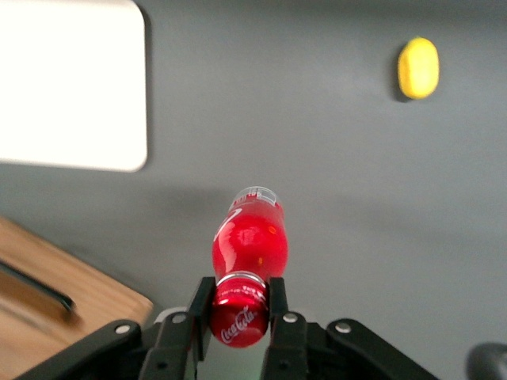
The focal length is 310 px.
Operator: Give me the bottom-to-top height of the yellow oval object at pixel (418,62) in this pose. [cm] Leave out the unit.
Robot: 4.8
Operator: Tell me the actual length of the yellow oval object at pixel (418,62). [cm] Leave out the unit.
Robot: 8.5
